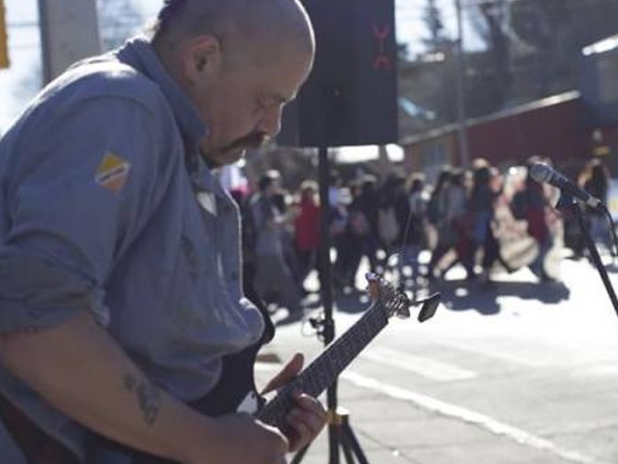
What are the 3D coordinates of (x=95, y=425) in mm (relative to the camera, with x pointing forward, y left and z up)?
(2139, 324, -293)

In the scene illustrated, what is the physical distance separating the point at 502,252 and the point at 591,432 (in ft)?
38.4

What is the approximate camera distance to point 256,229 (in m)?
19.0

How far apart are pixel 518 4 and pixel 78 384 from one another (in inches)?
2765

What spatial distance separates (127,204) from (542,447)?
6708mm

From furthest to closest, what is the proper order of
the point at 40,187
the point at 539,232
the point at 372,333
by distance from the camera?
the point at 539,232 → the point at 372,333 → the point at 40,187

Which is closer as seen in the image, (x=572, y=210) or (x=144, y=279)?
(x=144, y=279)

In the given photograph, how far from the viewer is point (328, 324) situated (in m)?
5.69

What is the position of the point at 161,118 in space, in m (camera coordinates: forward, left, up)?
(2.22, 0.23, 0.18)

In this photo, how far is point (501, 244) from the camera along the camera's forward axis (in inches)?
805

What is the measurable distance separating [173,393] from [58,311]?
30cm

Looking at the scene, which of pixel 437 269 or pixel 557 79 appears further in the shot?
pixel 557 79

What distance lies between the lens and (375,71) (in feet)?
19.2

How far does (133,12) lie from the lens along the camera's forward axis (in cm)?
5463

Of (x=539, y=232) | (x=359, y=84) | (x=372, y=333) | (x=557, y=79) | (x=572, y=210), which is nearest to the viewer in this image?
(x=372, y=333)

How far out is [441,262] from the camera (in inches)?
870

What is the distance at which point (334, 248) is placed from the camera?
2305 centimetres

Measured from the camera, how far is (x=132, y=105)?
2189 mm

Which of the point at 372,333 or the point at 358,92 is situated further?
the point at 358,92

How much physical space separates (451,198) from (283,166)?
39014mm

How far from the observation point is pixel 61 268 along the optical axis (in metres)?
2.05

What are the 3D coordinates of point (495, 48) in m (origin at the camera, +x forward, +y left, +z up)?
(71.07, -9.48, 9.31)

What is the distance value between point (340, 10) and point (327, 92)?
34 cm
